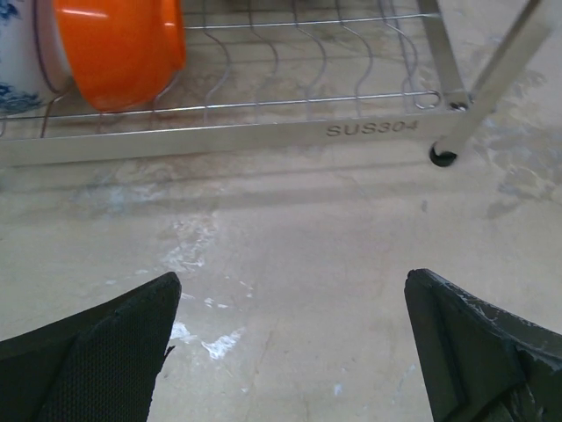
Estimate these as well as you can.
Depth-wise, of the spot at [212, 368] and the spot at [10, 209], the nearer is the spot at [212, 368].
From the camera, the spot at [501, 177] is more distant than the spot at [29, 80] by 6.1 cm.
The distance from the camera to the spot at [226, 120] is 34.0 cm.
